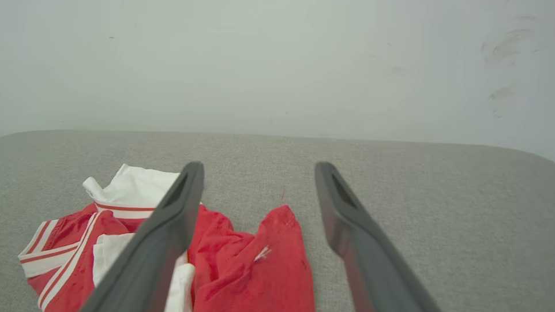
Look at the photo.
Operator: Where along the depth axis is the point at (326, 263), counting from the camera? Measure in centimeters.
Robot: 26.4 centimeters, roughly.
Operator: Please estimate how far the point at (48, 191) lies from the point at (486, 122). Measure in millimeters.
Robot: That's roughly 823 millimeters.
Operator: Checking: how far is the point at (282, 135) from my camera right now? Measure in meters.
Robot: 0.711 meters, roughly.
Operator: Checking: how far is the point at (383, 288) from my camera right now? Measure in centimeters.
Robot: 6.7 centimeters, roughly.
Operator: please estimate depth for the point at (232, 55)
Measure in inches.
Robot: The point at (232, 55) sits about 24.5 inches away.
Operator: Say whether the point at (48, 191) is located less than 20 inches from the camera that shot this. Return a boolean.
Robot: True
